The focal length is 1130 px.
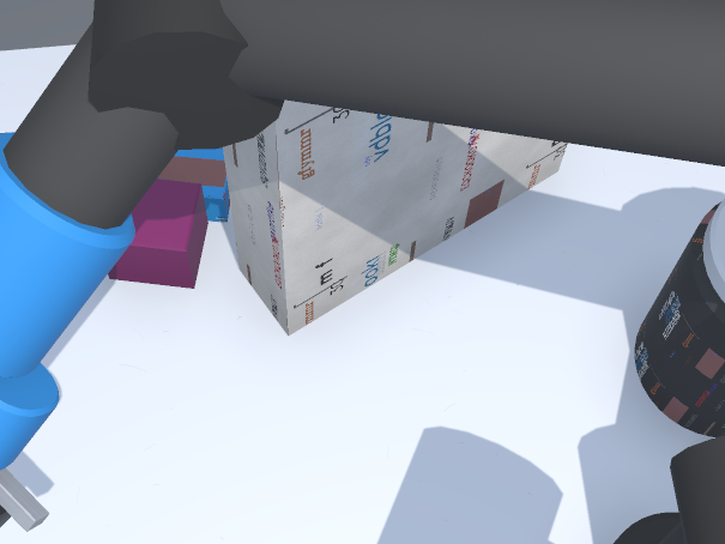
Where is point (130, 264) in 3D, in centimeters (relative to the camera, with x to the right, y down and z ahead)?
(-12.9, -0.4, 62.9)

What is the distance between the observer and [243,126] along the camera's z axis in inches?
13.75

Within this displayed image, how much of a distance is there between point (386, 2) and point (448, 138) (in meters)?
0.270

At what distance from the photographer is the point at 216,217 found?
66.4 cm

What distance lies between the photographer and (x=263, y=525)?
58.5 cm

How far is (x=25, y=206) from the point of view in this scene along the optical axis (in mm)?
345

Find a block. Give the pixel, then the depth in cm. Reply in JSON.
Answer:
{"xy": [165, 236], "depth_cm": 61.1}

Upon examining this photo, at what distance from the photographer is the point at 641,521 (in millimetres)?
558

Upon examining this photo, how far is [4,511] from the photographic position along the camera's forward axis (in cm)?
38.8

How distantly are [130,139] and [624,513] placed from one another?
1.204 feet

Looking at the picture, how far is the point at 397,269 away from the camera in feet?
2.153

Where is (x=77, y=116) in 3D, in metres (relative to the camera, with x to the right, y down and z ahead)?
(-0.085, -0.047, 0.340)

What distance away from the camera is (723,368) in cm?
54.3
